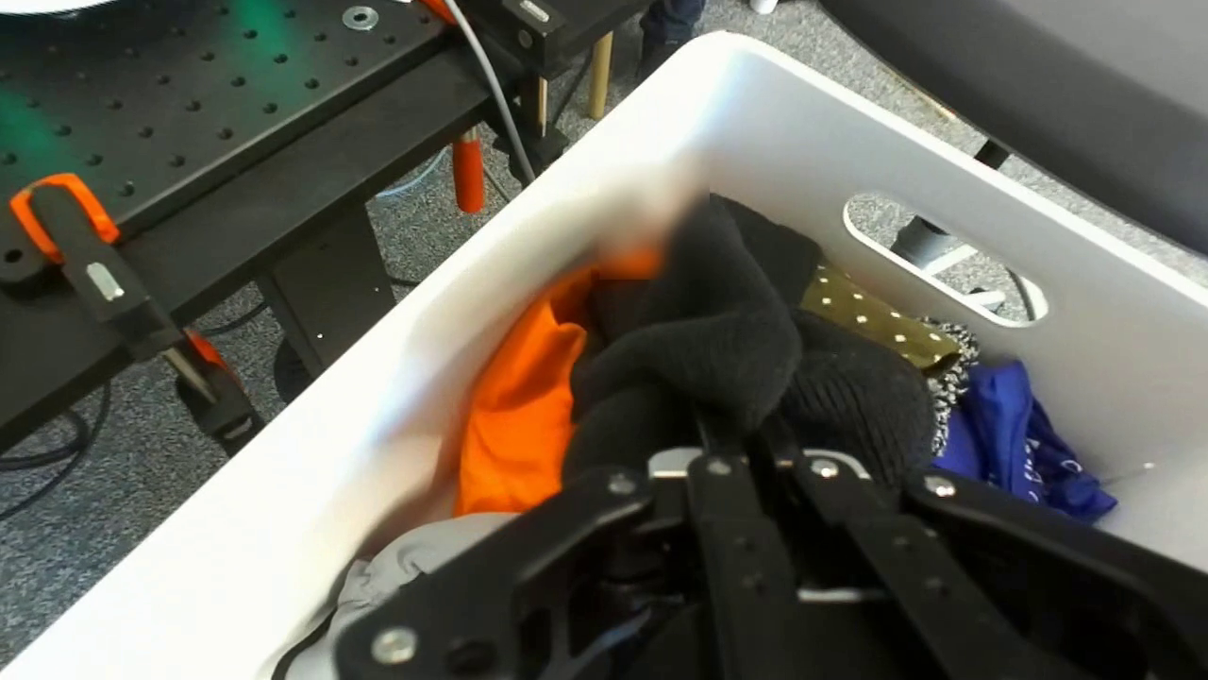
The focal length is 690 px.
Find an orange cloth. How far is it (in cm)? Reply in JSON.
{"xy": [518, 406], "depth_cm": 31.5}
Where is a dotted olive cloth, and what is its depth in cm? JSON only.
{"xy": [867, 316], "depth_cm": 31.3}
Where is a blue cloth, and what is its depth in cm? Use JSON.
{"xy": [1006, 426], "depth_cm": 32.4}
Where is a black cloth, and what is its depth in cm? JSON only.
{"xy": [698, 359], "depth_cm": 15.4}
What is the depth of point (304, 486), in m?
0.23
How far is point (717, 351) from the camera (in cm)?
15.3
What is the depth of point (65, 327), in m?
0.29
